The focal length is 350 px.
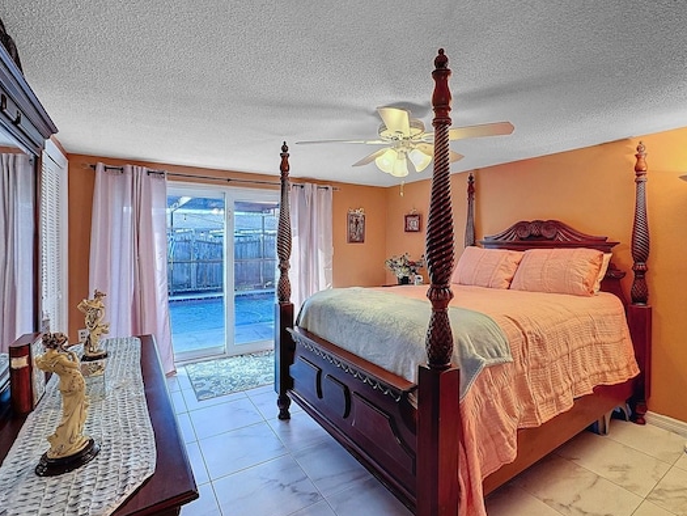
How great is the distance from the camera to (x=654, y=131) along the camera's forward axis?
7.97 ft

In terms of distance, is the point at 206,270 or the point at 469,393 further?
the point at 206,270

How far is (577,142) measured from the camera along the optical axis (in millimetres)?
2726

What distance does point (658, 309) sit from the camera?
2513 mm

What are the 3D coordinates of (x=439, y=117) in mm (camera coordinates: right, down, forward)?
(398, -585, 1399)

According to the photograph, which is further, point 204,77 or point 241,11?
point 204,77

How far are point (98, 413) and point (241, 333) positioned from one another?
3374mm

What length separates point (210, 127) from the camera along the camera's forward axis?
2.55 meters

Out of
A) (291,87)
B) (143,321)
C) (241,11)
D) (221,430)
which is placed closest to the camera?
(241,11)

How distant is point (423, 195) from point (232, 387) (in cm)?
322

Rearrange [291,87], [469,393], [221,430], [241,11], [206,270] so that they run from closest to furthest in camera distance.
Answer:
1. [241,11]
2. [469,393]
3. [291,87]
4. [221,430]
5. [206,270]

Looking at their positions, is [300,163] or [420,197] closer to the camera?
[300,163]

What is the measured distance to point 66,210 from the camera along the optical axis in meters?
3.29

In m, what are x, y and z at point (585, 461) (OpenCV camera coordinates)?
(1.53, 1.28, 2.21)

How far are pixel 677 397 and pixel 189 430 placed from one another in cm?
357

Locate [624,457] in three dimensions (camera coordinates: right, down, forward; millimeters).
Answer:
(1810, 1272, 2228)

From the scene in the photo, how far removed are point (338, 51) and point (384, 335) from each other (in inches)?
54.7

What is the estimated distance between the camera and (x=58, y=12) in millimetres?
1266

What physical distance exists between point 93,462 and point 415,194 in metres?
4.43

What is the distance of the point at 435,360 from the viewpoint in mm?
1456

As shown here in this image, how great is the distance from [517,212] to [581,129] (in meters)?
1.16

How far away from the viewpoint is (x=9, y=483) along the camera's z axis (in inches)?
34.3

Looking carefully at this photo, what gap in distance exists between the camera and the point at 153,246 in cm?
366
